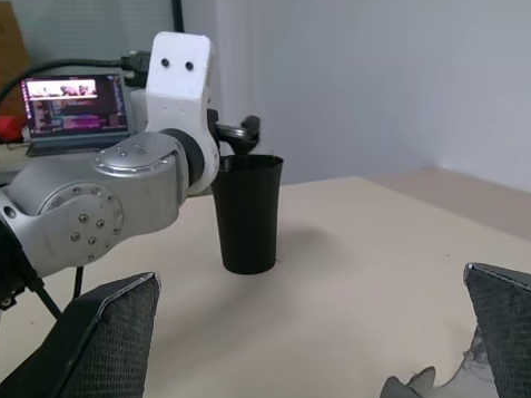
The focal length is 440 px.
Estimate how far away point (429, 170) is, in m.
0.851
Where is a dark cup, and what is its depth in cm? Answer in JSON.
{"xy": [255, 233], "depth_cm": 44.3}
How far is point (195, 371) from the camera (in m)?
0.319
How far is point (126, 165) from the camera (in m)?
0.267
